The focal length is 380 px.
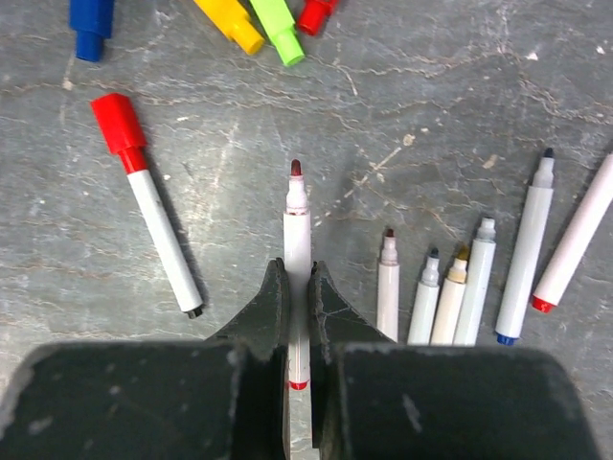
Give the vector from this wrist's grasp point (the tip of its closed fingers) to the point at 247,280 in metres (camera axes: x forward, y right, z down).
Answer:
(0.027, -0.026, 0.006)

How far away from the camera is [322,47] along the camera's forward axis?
15.8 cm

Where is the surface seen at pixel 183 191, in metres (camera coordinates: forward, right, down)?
(0.172, -0.057, -0.018)

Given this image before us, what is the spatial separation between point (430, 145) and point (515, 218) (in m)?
0.050

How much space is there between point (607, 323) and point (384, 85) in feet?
0.484

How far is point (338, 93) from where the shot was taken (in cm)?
16.0

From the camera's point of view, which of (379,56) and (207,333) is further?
(207,333)

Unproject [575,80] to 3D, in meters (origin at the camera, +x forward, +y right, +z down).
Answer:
(0.153, 0.111, -0.062)

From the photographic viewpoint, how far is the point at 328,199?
16.8 cm

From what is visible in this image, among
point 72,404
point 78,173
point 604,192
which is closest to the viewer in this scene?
point 72,404

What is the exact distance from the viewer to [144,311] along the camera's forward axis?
7.20 inches

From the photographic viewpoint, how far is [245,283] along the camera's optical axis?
177mm

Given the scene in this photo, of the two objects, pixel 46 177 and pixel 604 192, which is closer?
pixel 604 192

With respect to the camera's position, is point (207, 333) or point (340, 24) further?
point (207, 333)

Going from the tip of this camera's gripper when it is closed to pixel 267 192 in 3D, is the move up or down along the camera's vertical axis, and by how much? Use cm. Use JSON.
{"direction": "up", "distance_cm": 3.4}

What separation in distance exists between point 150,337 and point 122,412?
0.558 feet

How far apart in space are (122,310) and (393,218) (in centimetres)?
13.8

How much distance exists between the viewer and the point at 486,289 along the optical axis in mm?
163

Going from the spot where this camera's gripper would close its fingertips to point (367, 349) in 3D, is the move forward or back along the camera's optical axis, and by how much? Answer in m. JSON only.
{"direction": "back", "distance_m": 0.115}

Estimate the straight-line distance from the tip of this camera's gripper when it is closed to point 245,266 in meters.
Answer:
0.037

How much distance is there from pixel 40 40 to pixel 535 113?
0.717ft

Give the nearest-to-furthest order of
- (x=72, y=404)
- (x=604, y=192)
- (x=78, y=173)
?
1. (x=72, y=404)
2. (x=604, y=192)
3. (x=78, y=173)

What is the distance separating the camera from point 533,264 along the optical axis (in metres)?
0.158

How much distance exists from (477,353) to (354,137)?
0.139m

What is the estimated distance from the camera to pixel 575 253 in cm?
15.6

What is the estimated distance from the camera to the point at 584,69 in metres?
0.152

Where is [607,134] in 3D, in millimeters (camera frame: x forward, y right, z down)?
(156, 127, -41)
